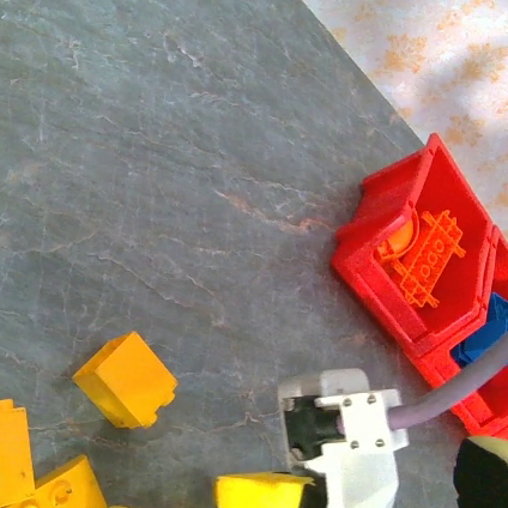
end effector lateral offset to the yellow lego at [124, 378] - Left 5 cm
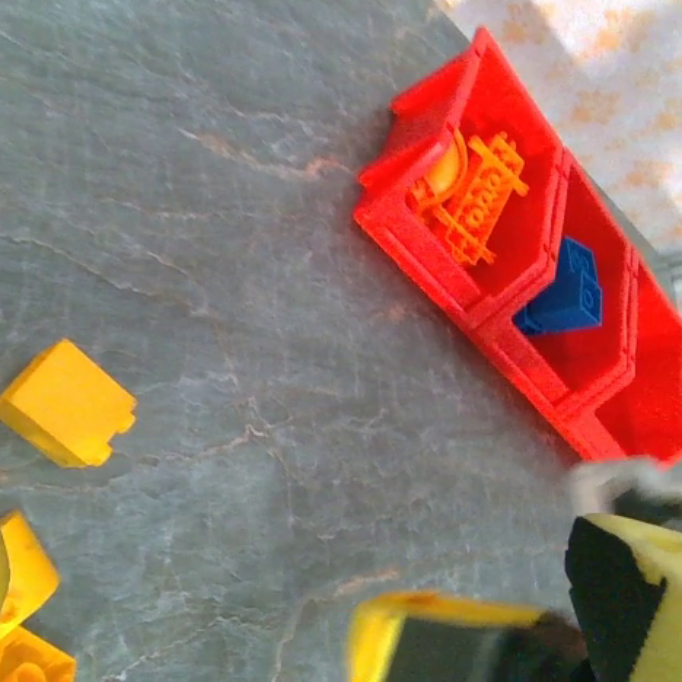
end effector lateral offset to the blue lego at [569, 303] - Right 21 cm
